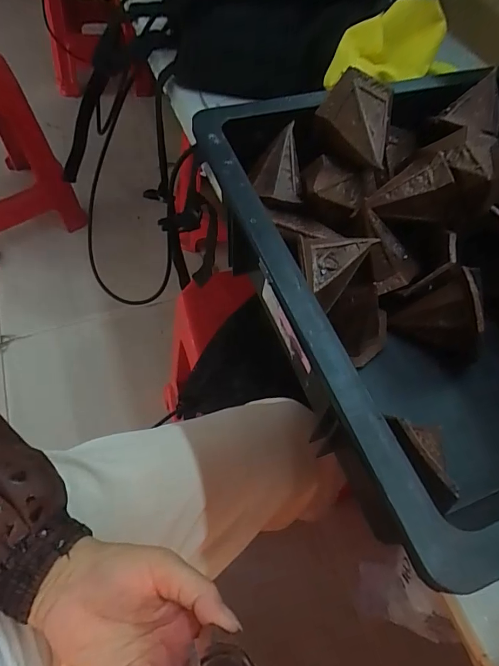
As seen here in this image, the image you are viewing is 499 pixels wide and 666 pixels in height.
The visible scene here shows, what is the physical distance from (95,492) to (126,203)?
48.09 inches

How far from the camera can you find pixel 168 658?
0.812 feet

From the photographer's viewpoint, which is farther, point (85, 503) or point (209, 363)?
point (209, 363)

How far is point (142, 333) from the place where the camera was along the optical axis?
116.3cm

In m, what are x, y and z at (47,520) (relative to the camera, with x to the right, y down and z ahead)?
(-0.132, 0.122, 0.271)

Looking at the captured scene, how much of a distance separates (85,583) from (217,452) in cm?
13.8

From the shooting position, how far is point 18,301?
1.267m

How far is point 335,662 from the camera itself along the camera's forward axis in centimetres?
76.6

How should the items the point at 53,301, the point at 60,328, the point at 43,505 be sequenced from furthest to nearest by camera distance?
the point at 53,301 > the point at 60,328 > the point at 43,505

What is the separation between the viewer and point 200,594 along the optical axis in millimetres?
240

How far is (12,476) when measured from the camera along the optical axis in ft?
0.858

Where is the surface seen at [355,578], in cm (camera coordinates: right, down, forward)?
(21.4, 49.6, 84.1)

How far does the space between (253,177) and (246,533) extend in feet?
0.978

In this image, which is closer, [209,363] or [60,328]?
[209,363]

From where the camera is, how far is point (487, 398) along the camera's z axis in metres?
0.300

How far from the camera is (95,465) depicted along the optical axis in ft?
1.109

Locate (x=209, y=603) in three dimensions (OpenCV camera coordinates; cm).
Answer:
(-2.3, 15.5, 23.8)

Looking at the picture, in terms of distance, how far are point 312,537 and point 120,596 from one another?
2.438 feet

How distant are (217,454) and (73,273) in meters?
1.050

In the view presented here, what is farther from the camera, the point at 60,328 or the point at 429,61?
the point at 60,328

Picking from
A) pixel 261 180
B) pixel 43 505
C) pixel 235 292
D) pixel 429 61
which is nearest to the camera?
pixel 43 505

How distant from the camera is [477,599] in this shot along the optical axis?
22.9 centimetres

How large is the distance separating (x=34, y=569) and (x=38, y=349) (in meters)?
0.979
